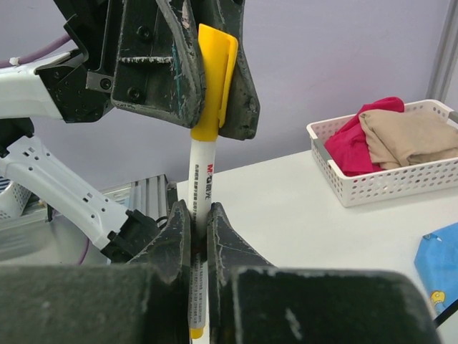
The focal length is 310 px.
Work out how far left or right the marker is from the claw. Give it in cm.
right 0.6 centimetres
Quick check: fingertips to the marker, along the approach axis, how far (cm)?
2.3 centimetres
